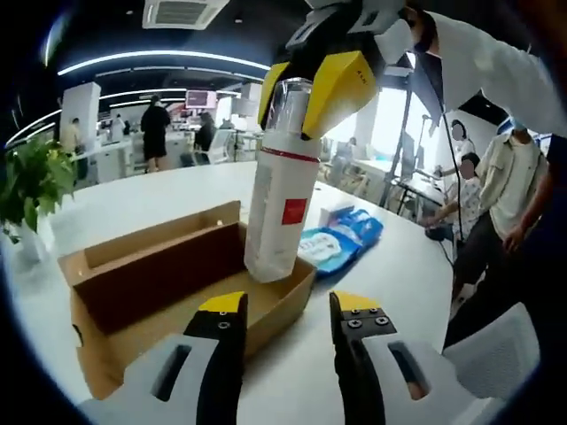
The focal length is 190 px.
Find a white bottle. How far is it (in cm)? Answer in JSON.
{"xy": [288, 158], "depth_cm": 8.9}
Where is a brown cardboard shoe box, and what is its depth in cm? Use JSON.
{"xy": [140, 283], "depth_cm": 17.5}
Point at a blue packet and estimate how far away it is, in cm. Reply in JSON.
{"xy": [331, 247], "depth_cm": 35.7}
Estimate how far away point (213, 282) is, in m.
0.271
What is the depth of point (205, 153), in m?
2.412
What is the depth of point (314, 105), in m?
0.074
